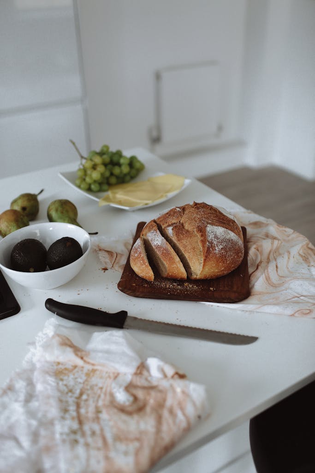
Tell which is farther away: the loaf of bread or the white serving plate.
The white serving plate.

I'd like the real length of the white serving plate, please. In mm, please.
About 274 millimeters.

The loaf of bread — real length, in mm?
About 189 millimeters.

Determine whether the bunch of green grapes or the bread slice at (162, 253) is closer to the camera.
The bread slice.

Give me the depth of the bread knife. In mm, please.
About 999 millimeters.

